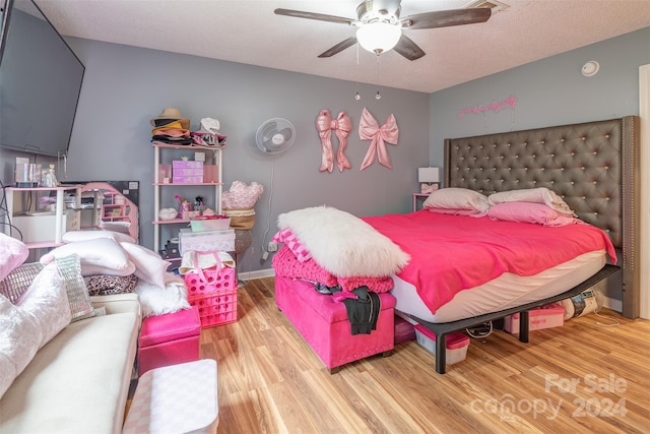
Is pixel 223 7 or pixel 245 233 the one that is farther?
pixel 245 233

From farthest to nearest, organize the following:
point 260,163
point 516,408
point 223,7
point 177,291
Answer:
1. point 260,163
2. point 223,7
3. point 177,291
4. point 516,408

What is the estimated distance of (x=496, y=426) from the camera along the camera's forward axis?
1.39 metres

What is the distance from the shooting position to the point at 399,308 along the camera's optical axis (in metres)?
1.85

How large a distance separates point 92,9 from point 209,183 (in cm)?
149

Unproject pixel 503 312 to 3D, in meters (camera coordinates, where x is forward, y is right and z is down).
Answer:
(1.85, 1.07, 0.57)

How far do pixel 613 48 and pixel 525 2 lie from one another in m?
1.18

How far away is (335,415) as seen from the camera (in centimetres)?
146

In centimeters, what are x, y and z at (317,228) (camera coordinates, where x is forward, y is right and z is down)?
(204, -5, 7)

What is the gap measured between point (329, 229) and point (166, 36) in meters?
2.24

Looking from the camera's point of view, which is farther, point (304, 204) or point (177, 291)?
point (304, 204)

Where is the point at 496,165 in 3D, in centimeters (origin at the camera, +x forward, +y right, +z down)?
(351, 194, -59)

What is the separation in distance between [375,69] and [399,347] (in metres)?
2.84

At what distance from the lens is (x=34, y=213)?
1914mm

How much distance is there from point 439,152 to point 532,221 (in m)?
1.88

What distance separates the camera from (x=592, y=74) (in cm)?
277

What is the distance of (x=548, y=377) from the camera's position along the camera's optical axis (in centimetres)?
175

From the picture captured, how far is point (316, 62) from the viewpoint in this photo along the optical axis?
3.21m

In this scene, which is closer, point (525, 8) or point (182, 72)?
point (525, 8)

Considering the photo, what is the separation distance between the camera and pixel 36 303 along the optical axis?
1.23 metres

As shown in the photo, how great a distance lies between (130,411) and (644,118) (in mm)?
3823

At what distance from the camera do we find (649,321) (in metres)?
2.47

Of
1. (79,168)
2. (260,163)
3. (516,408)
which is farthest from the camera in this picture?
(260,163)
